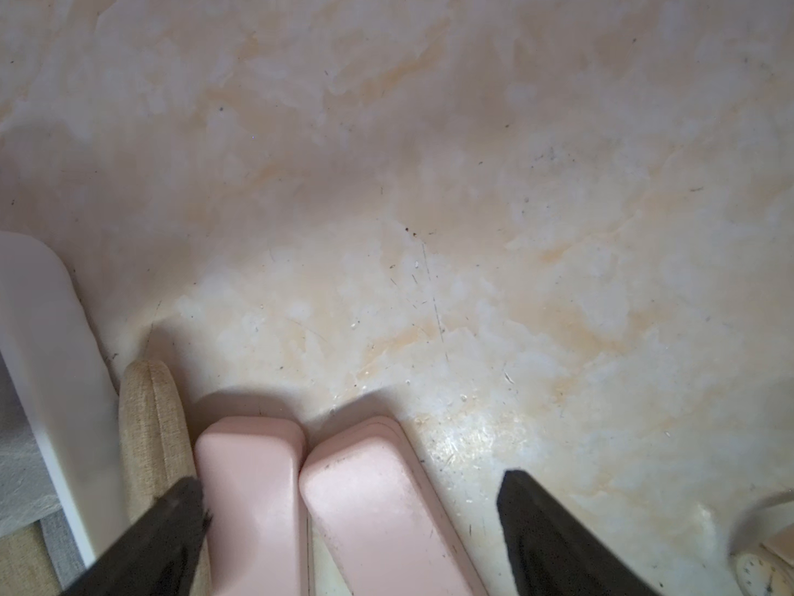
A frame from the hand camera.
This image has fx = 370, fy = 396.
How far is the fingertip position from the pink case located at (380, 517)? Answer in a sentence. The gap is 0.14 m.
